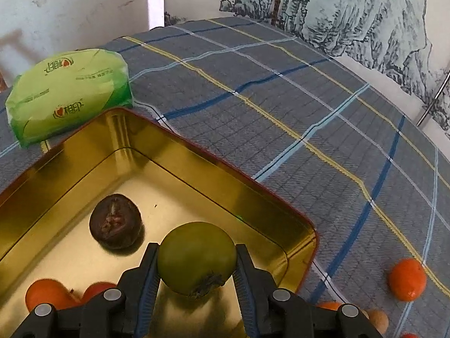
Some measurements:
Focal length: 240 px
Q1. Would the green fruit @ 196,256 make it through a 3 inches-wide passage? Answer yes or no.
A1. Yes

Q2. Give the depth of the worktop @ 309,112 relative to the camera.
A2. 10.5 inches

